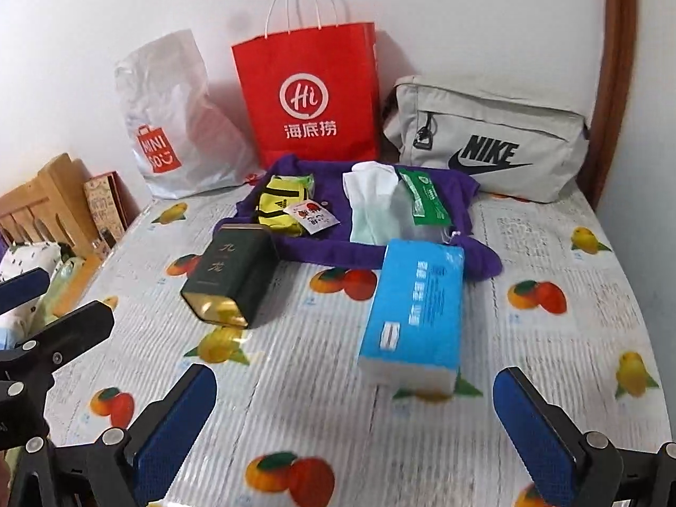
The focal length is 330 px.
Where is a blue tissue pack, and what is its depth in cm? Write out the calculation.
Location: (415, 306)
Opposite edges: (371, 308), (461, 323)
Span in pixels = sqrt((461 - 371)^2 + (323 - 308)^2) = 91 px
Actual span ≈ 8.7 cm
Distance = focal length * actual span / span in pixels = 330 * 8.7 / 91 = 31.5 cm
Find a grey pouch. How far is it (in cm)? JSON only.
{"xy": [487, 142], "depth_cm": 46.2}
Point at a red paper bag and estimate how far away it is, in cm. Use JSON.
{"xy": [312, 94], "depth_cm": 48.8}
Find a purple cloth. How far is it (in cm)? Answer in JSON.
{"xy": [328, 245], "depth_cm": 40.8}
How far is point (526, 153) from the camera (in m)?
0.454
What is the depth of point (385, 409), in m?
0.292
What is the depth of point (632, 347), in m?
0.291
